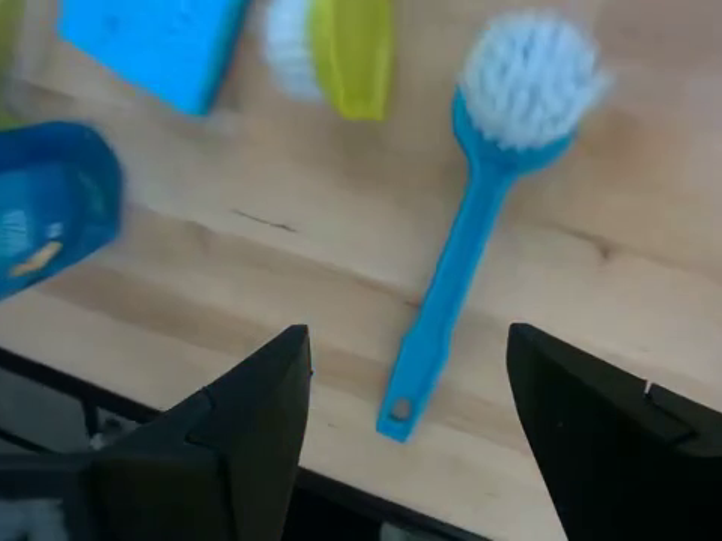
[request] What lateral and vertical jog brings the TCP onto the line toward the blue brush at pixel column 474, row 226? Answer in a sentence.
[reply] The sideways and vertical offset from the gripper's axis to the blue brush at pixel column 474, row 226 is 2.6cm right and 0.6cm up.
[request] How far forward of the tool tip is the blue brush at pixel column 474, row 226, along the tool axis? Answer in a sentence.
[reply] Depth-wise, along the approach, the blue brush at pixel column 474, row 226 lies in front of the fingers by 7.9cm.
